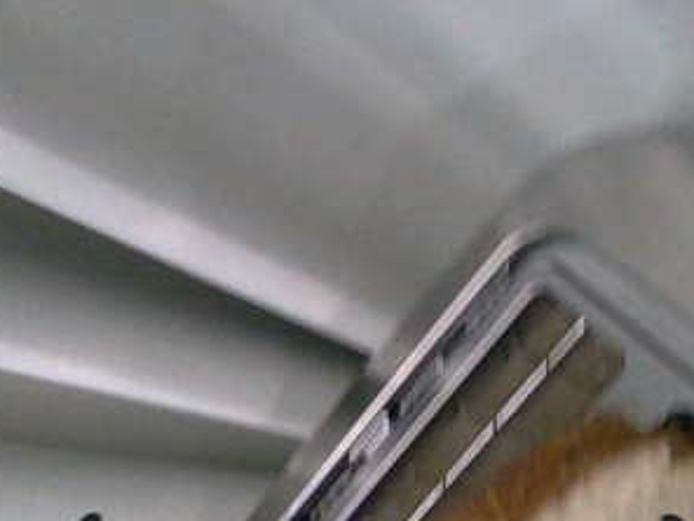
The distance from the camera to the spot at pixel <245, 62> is 31.3 centimetres.
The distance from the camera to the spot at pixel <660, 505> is 20.5 centimetres.
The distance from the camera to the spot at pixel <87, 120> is 27.4 centimetres.
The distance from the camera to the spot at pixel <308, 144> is 33.7 centimetres.
